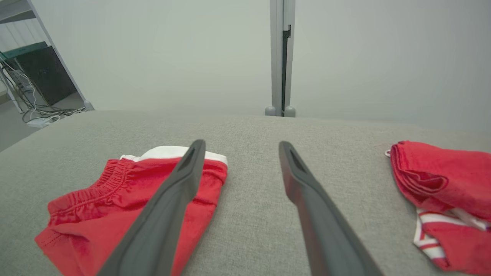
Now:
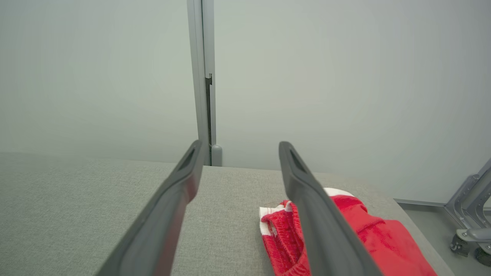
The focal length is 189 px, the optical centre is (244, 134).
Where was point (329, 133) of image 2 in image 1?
[429, 86]
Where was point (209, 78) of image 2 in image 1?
[288, 30]
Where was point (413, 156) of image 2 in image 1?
out of view
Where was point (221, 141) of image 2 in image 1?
[294, 101]
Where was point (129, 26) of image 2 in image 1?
out of view
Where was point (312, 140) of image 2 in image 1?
[405, 97]
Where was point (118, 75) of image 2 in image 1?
[198, 37]
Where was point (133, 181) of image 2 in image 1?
[229, 124]
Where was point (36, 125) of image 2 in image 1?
[128, 93]
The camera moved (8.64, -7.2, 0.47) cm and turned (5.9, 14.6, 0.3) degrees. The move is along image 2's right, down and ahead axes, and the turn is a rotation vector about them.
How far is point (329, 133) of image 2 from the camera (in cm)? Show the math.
Same point in image 1: (429, 86)
Lens distortion: too large to triangulate
Depth: about 64.0 cm
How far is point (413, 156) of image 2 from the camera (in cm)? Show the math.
Same point in image 1: out of view, so can't triangulate
Depth: about 64.8 cm
